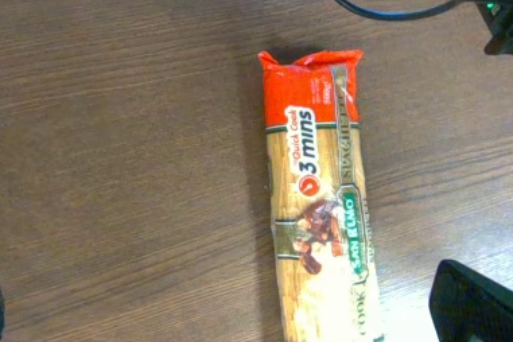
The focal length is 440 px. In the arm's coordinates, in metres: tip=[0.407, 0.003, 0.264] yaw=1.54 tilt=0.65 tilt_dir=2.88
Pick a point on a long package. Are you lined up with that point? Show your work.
Long package: pixel (321, 226)
Spot straight below the gripper: (160, 230)
Error right in the image ≈ 0.126 m
Error up in the image ≈ 0.004 m
Image right, in the arm's axes = (cos(yaw), sin(yaw)) = (cos(1.54), sin(1.54)) = (0.031, 1.000)
Image up, in the arm's axes = (-sin(yaw), cos(yaw)) = (-1.000, 0.031)
Move = error right · image right + error up · image up = 0.126 · (0.031, 1.000) + 0.004 · (-1.000, 0.031) = (0.000, 0.126) m
New position = tip + move = (0.407, 0.003) + (0.000, 0.126) = (0.407, 0.129) m
Distance to move = √(0.000² + 0.126²) = 0.126 m
Lined up (within 0.02 m)? 0.126 ≥ 0.02, so no
